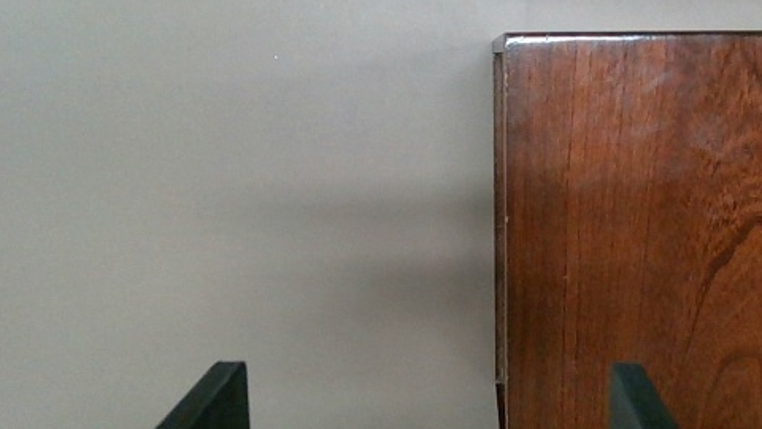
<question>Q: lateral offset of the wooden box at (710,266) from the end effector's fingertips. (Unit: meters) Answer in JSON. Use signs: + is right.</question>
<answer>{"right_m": 0.162}</answer>
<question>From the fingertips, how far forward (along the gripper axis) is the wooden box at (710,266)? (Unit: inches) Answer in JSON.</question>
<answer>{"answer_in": 8.6}</answer>
